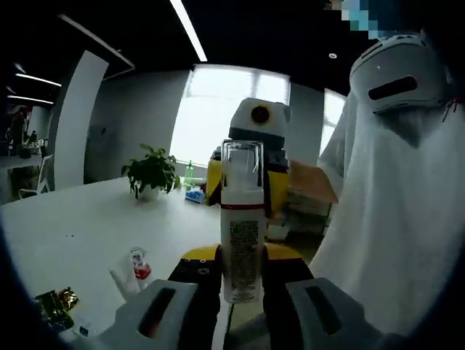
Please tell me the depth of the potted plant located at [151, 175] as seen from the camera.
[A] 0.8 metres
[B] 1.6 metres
A
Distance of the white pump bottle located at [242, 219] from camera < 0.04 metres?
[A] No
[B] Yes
A
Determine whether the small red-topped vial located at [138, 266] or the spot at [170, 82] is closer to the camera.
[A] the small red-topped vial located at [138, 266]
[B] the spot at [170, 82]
A
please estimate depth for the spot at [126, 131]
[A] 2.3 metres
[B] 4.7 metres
A
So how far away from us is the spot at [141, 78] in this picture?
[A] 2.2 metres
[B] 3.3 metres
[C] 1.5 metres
A
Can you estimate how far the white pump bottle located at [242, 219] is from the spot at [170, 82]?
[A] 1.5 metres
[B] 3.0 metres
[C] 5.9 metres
B
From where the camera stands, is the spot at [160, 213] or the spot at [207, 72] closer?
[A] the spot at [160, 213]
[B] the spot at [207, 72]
A
